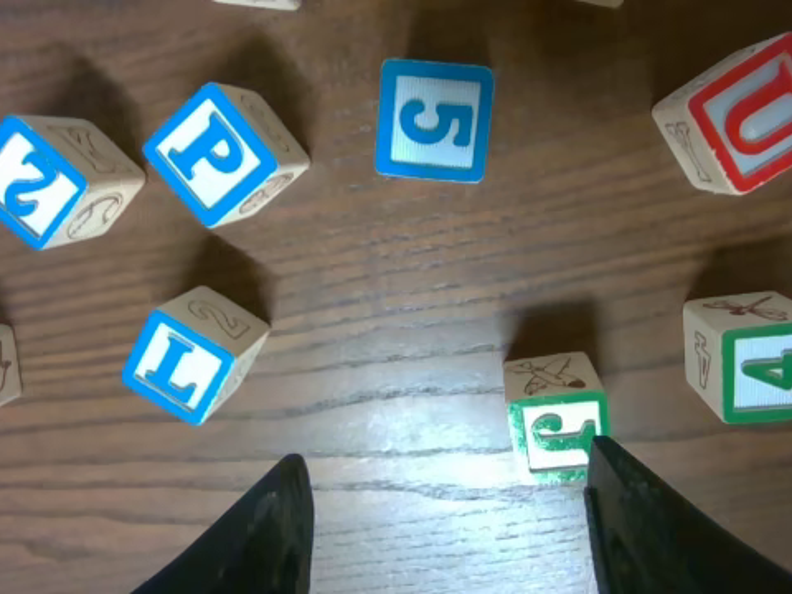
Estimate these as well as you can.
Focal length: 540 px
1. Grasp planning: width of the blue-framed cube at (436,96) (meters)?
Something like 0.030 meters.
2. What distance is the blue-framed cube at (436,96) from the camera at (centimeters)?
Around 14.1 centimeters.
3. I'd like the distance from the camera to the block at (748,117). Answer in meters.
About 0.136 meters.
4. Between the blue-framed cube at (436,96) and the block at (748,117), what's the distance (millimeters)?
About 80 millimeters, straight-line.
